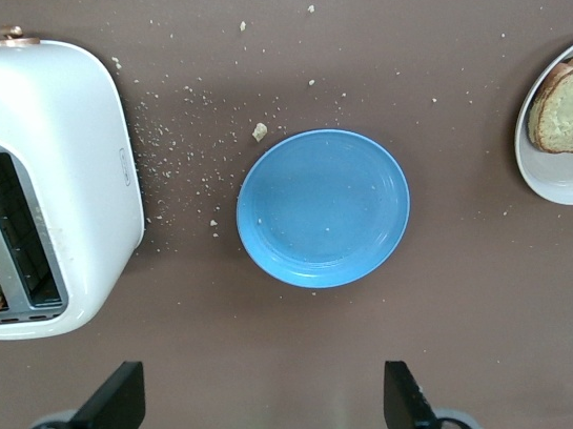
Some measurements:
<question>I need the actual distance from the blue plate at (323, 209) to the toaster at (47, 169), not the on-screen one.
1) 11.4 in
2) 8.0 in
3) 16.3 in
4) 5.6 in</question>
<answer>1</answer>
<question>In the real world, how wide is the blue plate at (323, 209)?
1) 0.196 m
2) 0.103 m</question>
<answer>1</answer>
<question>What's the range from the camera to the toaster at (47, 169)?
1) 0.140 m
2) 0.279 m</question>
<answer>2</answer>
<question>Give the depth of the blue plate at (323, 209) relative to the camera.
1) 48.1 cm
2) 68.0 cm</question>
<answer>1</answer>
